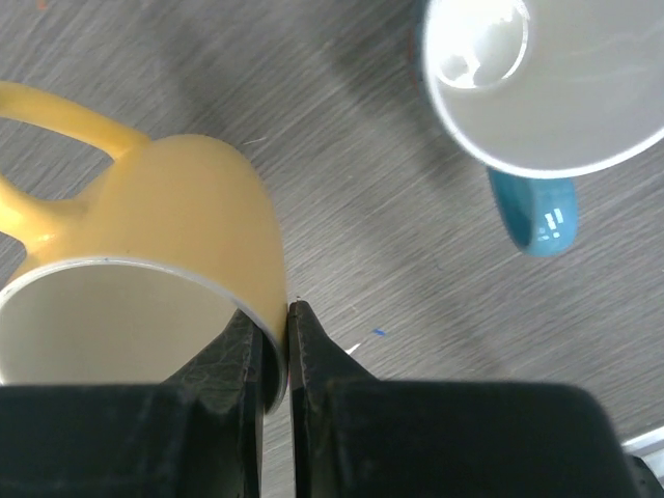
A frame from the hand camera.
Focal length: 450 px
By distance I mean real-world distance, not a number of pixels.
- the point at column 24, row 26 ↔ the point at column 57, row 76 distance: 2.8 cm
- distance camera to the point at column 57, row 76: 22.6 cm
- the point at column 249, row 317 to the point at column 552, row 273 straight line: 21.1 cm
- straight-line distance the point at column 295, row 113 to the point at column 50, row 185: 15.0 cm
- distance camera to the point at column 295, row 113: 23.4 cm
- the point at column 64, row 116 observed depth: 11.9 cm
